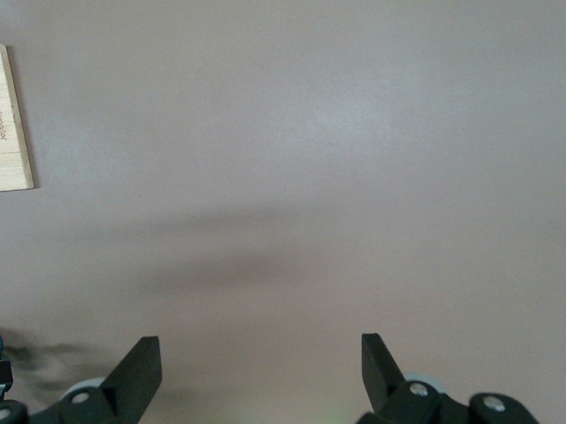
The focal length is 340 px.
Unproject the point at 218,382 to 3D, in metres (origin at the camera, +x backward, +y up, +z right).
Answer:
(-0.658, -0.328, -0.128)

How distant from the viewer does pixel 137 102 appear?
57.2cm

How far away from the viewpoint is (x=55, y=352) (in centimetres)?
65.4

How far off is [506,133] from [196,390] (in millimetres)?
729

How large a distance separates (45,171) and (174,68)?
29.3 centimetres

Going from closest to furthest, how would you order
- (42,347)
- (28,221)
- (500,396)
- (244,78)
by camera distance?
(500,396)
(244,78)
(28,221)
(42,347)

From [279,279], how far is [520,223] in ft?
1.42

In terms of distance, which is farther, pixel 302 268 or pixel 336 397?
pixel 336 397

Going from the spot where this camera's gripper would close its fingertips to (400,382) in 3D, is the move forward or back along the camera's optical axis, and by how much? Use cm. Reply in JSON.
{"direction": "back", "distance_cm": 4.9}

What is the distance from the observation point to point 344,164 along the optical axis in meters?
0.58

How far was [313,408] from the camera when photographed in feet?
2.17

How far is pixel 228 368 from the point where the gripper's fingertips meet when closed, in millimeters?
552

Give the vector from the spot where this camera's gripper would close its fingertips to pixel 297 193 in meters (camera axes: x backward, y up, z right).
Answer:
(-0.428, 0.095, 0.032)

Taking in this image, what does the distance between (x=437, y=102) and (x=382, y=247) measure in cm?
26.0

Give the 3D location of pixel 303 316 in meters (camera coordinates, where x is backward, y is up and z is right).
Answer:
(-0.630, -0.190, 0.034)

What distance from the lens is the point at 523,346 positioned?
2.066 ft

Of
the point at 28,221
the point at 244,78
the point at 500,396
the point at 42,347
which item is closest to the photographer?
the point at 500,396

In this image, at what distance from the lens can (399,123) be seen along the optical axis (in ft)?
1.86

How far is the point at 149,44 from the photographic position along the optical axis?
0.56m

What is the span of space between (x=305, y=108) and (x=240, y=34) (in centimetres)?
15.7

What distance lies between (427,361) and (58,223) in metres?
0.72

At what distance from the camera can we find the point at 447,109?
563 mm

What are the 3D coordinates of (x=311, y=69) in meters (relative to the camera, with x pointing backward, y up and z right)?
(-0.557, 0.236, 0.043)

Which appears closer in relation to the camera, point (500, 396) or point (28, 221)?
point (500, 396)

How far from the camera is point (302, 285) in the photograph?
62.0 cm

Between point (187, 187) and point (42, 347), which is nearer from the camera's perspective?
point (187, 187)

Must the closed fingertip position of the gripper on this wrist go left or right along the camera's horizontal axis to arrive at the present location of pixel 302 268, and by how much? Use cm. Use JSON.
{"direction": "right", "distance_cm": 4.1}
